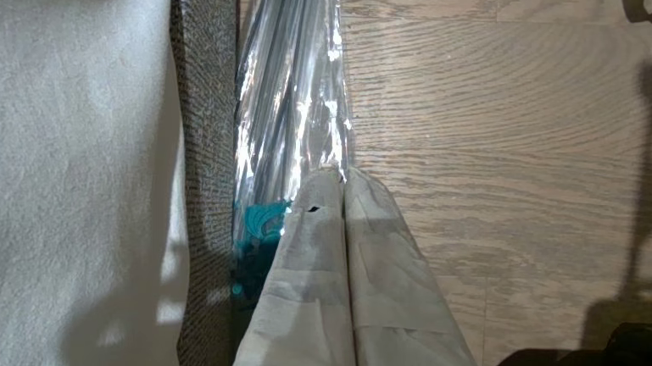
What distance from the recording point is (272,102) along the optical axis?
53.4cm

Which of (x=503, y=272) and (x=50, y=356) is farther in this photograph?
(x=503, y=272)

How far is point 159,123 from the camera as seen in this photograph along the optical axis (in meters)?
0.206

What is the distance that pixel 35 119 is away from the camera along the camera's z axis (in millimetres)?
149

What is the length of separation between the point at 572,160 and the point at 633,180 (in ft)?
0.220

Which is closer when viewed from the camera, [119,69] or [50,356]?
[50,356]

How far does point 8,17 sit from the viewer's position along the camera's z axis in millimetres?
141

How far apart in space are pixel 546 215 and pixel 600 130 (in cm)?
10.3

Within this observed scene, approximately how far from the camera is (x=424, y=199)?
0.586 metres

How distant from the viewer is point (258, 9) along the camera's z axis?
56.5 cm

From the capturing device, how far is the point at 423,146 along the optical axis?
58.7 centimetres

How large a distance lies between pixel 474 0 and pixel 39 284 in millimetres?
542

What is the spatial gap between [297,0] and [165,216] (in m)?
0.401

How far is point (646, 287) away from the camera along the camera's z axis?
59.5 centimetres

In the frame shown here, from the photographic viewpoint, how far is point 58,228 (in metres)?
0.157

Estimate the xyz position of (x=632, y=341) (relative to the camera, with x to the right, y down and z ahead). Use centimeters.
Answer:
(29.9, 15.6, 55.4)

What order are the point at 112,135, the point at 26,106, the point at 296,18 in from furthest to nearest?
the point at 296,18 > the point at 112,135 > the point at 26,106

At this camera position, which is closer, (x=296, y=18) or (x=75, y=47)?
(x=75, y=47)

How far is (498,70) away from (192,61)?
39.8 cm

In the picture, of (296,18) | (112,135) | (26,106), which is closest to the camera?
(26,106)

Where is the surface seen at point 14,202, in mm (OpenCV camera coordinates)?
(-83, 5, 140)

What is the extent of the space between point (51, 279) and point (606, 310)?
23.04 inches

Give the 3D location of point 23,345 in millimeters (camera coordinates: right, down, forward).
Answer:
(-84, 45, 146)
